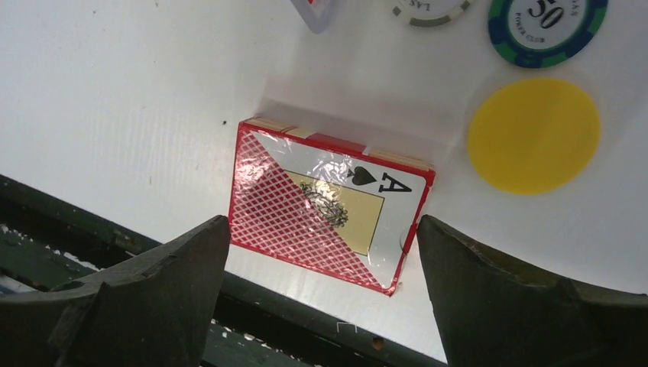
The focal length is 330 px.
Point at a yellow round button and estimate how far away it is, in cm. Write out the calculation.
Position in the image: (533, 134)
Edges: (534, 79), (534, 194)
Size in the image = 194 - 79 = 115 px
True size ≈ 4.9 cm
Depth = focal length · true size / size in the image = 330 · 4.9 / 115 = 14.1 cm
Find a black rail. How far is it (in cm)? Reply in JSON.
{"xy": [115, 252], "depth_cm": 22.3}
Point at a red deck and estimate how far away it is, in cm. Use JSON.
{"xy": [328, 202], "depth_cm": 15.1}
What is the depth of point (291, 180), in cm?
15.2
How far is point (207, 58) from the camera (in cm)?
16.3
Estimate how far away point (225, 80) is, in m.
0.16
